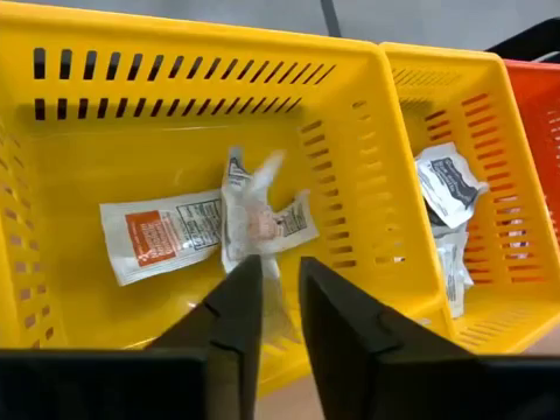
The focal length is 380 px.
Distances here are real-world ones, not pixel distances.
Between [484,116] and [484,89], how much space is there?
16 millimetres

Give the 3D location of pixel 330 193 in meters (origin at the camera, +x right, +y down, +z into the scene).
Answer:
(0.025, -0.009, 0.195)

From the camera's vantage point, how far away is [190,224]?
0.156m

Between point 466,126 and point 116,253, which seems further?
point 466,126

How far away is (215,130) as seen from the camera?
175mm

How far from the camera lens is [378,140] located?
17.0 centimetres

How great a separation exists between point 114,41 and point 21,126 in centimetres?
4.8

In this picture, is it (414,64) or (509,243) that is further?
(509,243)

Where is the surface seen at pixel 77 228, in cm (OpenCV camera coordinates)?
(-7.5, 0.7, 13.4)

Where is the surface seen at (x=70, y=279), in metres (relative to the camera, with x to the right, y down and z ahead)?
(-0.076, 0.025, 0.130)

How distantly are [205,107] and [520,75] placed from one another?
8.63 inches

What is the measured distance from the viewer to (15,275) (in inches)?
3.27

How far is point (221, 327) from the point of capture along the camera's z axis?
0.065m

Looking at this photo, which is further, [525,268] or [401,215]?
[525,268]

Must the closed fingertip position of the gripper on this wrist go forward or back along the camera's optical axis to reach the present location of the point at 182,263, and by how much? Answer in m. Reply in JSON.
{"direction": "forward", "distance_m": 0.036}

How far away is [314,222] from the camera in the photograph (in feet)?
0.650

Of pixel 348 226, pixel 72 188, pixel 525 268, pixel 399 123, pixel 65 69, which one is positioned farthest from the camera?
pixel 525 268

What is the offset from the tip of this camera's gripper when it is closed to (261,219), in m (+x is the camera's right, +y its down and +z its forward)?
(-0.009, -0.016, 0.052)

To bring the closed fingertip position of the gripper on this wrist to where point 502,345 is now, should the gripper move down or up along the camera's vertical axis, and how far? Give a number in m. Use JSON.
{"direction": "down", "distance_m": 0.045}

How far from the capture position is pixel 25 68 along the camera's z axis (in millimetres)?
103

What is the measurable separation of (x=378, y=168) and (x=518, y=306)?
0.430 ft

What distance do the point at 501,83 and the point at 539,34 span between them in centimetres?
25.5

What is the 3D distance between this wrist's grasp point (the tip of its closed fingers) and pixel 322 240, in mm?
90

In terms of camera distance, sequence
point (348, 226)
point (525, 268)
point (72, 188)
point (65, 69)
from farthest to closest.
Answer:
point (525, 268)
point (348, 226)
point (72, 188)
point (65, 69)

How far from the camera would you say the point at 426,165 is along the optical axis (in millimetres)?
230

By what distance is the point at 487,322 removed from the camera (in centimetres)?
21.2

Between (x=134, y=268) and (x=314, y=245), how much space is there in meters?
0.092
